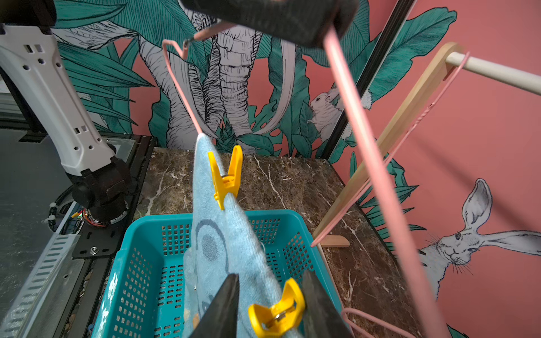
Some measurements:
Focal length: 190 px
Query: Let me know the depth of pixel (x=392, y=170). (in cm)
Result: 62.5 cm.
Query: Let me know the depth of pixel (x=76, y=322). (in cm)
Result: 30.3 cm.
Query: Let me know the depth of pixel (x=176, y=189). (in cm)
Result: 54.1 cm.
